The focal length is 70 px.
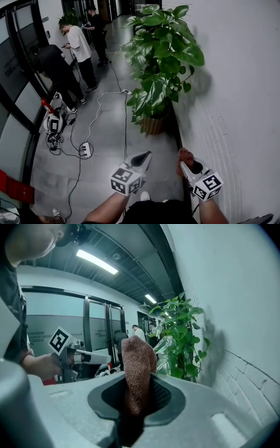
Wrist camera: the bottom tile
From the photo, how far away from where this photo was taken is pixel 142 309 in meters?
4.75

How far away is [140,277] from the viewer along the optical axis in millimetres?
2348

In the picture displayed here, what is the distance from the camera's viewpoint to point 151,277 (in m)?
2.02

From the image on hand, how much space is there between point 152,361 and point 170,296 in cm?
429.8

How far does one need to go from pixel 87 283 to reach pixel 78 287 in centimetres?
38.1

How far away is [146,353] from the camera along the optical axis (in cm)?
9.5

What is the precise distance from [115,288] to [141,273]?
1.37m

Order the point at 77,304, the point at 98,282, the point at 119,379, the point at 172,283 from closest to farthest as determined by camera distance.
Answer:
the point at 119,379
the point at 77,304
the point at 98,282
the point at 172,283

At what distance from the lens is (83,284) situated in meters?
1.73

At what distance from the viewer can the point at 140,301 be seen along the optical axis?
14.115 ft

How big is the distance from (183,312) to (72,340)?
0.80 metres

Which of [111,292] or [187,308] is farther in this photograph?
[111,292]

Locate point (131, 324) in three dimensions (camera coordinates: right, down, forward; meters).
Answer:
(-0.415, -0.613, 3.651)

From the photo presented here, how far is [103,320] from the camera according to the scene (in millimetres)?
2404

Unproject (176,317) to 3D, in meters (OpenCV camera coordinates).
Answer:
(0.318, -0.163, 0.585)

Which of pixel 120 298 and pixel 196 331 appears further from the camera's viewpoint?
pixel 120 298

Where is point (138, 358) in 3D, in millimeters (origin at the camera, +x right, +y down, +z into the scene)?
(-2, 29, 90)

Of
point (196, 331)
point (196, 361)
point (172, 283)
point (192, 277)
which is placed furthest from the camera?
point (172, 283)

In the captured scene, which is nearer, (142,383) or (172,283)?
(142,383)

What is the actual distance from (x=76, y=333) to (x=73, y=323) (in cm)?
29.8

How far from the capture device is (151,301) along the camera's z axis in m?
4.43

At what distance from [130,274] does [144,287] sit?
39.75 inches

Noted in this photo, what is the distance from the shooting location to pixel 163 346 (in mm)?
423
